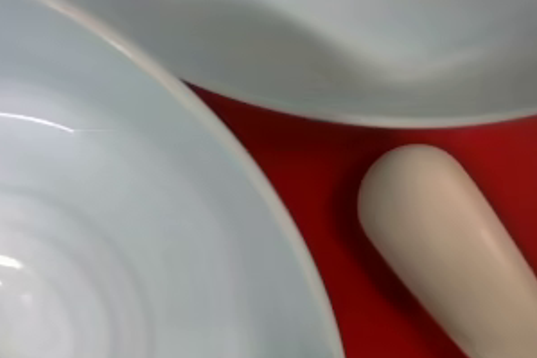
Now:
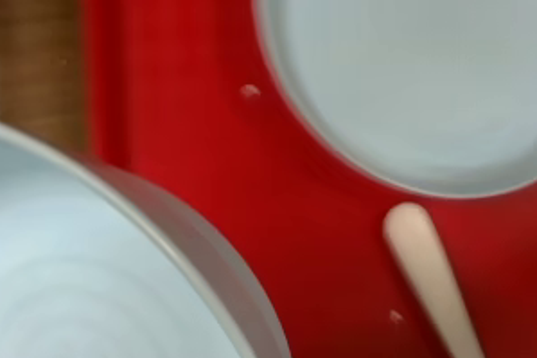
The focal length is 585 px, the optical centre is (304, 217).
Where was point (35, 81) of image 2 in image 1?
out of view
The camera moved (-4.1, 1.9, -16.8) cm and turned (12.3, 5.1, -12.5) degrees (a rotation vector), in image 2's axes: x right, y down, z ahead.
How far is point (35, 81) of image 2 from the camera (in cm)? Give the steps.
Same point in image 1: out of view, so can't triangulate
Depth by eye ≈ 26.1 cm
